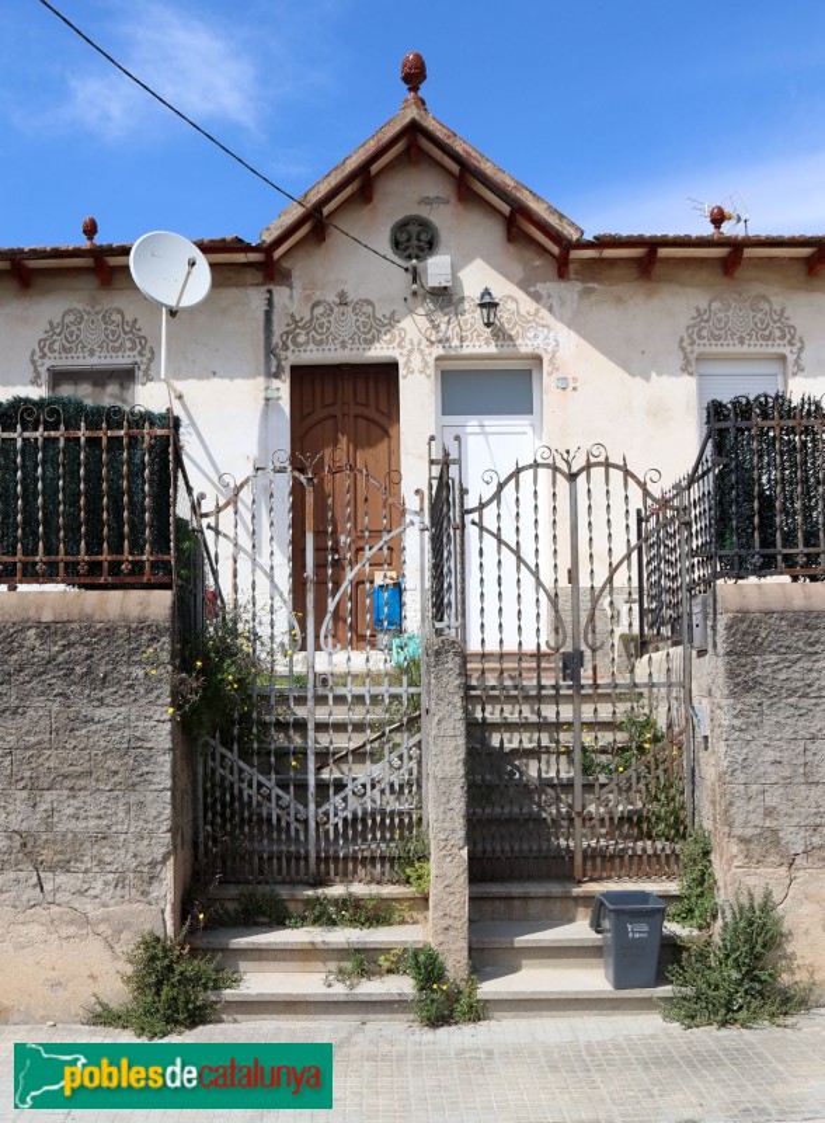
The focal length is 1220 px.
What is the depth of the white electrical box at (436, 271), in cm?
1099.2
